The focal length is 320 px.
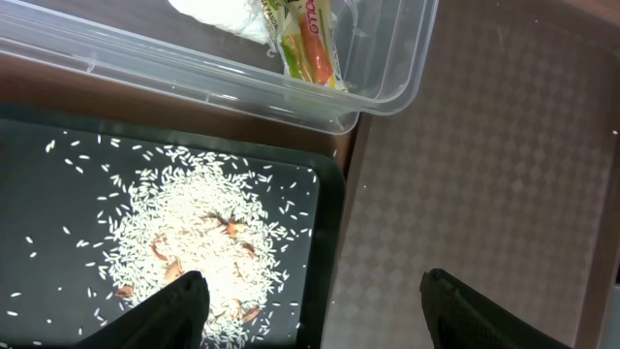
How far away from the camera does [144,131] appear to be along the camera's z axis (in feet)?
0.76

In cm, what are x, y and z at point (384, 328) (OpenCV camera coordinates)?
(6.4, 13.7, 28.0)

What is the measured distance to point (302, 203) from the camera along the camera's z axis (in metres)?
0.26

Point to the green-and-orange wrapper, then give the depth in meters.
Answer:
(310, 39), 0.229 meters

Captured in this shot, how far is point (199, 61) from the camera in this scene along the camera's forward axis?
15.5 cm

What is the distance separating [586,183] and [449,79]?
189 millimetres

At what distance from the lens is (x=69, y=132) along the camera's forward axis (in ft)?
0.73

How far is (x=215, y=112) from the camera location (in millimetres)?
245

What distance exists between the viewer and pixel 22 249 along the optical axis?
220mm

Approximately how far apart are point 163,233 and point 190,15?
0.16 m

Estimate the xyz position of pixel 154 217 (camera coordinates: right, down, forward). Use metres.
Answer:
(-0.119, 0.032, 0.237)

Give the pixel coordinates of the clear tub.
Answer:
(194, 82)

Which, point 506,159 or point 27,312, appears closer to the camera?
point 27,312

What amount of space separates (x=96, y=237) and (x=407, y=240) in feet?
0.82

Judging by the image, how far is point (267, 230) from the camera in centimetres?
25.5

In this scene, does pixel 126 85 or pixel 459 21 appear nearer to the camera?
pixel 126 85

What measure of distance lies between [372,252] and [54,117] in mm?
262

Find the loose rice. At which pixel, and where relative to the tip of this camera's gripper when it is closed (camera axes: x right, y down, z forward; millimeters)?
[194,233], offset (-90, 11, 147)

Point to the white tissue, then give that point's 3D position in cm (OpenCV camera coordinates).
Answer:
(218, 15), at (-6.6, -11.1, 21.8)

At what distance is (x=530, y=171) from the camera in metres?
0.31

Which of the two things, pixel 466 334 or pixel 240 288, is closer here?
pixel 466 334
